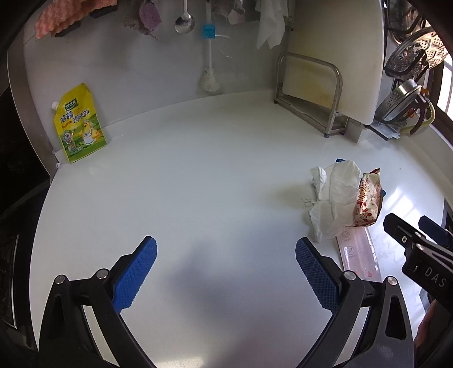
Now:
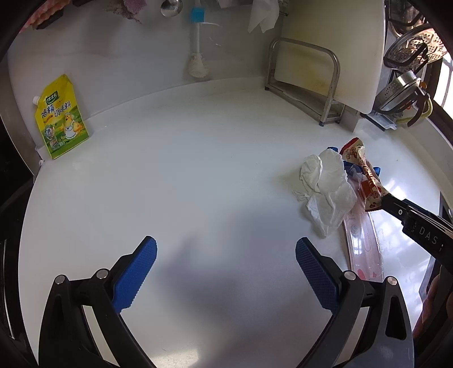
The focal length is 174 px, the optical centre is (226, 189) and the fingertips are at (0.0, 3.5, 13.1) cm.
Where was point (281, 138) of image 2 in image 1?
[286, 151]
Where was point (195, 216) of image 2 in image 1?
[202, 223]
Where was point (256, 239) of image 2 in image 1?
[260, 244]
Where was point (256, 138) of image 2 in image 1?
[263, 151]
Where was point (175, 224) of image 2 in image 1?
[182, 230]
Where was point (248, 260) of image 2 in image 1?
[251, 264]
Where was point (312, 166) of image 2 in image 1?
[316, 176]
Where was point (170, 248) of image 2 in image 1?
[175, 252]
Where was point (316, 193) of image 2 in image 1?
[319, 200]
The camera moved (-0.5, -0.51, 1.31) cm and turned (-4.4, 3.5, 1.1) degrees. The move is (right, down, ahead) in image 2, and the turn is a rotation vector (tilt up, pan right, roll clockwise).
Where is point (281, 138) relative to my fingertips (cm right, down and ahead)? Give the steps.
Same point in image 1: (286, 151)
Lens distortion: small
Corrected for the turn = (286, 151) rotated by (4.4, -3.5, -1.1) degrees = (275, 137)
Shift in x = 275 - 281 = -6 px, too small to triangulate
Depth by eye ≈ 27.7 cm
Right of the camera ≈ 9.3 cm
Down from the camera ≈ -8.7 cm
From the fingertips = (right, down, depth) - fingertips = (9.3, -8.7, 27.7) - (0.0, 3.5, 13.1) = (9.3, -12.2, 14.6) cm
Between the fingers? no
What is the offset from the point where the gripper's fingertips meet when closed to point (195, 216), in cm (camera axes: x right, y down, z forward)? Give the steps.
Same point in image 1: (202, 223)
Lens distortion: small
Corrected for the turn = (202, 223) rotated by (4.4, -3.5, -1.1) degrees = (192, 210)
Shift in y = 210 - 216 = -6 px, too small to triangulate
Depth by eye ≈ 18.3 cm
Right of the camera = (x - centre x) · depth / focal length = (195 - 226) · 18.3 / 174 = -3.3 cm
Down from the camera = (y - centre y) · depth / focal length = (216 - 189) · 18.3 / 174 = 2.8 cm
From the fingertips = (right, down, depth) - fingertips = (-3.3, 2.8, 18.3) - (0.0, 3.5, 13.1) = (-3.3, -0.7, 5.2) cm
Between the fingers? no
